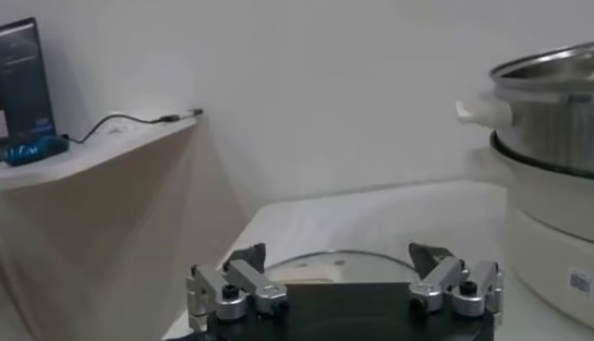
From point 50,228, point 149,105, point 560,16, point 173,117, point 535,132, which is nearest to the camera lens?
point 535,132

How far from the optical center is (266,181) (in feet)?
2.48

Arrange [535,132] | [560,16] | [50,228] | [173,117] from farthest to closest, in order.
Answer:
[50,228], [173,117], [560,16], [535,132]

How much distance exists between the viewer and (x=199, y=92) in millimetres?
727

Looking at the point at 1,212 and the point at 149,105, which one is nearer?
the point at 149,105

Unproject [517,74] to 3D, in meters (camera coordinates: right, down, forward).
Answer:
(0.256, -0.111, 0.396)

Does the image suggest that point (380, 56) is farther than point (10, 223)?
No

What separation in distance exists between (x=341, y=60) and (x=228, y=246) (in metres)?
0.48

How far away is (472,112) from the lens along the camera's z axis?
324 mm

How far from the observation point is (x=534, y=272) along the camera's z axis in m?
0.33

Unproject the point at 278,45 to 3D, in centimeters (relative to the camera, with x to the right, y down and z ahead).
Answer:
(-3.4, -23.2, 66.3)

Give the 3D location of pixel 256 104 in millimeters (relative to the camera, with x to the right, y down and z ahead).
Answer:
(-78, -130, 708)

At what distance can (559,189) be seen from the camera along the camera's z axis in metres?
0.27

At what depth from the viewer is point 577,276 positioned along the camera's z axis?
279mm

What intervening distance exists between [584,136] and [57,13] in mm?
906

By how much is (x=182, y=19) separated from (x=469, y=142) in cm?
58.7

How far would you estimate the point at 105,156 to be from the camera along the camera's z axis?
1.670ft

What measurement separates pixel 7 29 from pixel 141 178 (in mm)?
395

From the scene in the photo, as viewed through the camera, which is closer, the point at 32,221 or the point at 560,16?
the point at 560,16

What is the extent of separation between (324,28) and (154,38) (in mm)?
339

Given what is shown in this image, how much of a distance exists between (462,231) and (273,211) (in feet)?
1.17

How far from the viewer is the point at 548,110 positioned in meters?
0.26

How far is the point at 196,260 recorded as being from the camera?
85.6 cm
